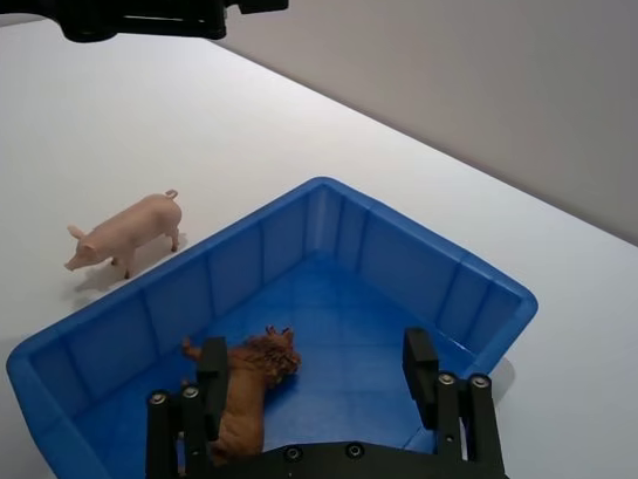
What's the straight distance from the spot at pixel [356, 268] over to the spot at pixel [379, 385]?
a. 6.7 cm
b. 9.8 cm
b
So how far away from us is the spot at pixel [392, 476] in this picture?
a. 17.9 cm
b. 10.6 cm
b
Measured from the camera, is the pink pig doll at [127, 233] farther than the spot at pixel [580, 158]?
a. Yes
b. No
b
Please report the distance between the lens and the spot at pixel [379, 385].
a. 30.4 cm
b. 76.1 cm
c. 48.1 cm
a
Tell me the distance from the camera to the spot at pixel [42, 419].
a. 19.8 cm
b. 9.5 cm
a
